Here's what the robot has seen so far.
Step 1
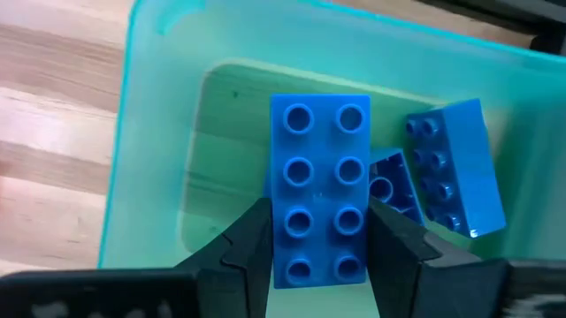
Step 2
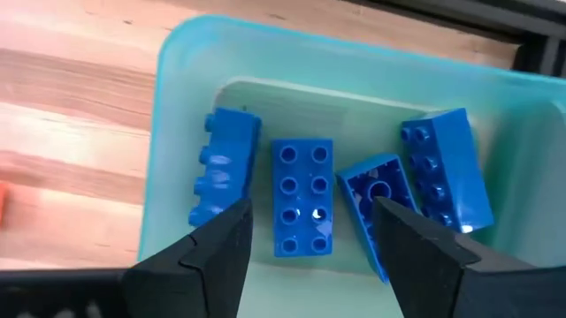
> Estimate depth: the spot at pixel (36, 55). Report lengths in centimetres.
16.1 centimeters
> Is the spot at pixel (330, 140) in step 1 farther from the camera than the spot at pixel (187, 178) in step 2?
no
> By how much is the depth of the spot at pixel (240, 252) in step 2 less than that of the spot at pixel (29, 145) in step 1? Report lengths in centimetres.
6.1 centimeters
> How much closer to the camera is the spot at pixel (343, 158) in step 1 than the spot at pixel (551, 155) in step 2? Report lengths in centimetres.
5.8 centimeters
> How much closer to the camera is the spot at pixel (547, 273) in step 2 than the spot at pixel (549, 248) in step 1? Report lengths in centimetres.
9.8 centimeters
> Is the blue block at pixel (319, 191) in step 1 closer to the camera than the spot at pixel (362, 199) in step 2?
yes
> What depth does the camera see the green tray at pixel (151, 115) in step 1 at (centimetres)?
14.6 centimeters
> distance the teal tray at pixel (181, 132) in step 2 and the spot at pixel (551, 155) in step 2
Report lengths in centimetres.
20.1 centimeters
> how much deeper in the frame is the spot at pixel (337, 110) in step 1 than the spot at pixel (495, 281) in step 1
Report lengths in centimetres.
4.9 centimeters
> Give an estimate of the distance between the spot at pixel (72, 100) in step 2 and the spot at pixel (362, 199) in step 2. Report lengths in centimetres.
17.6 centimeters
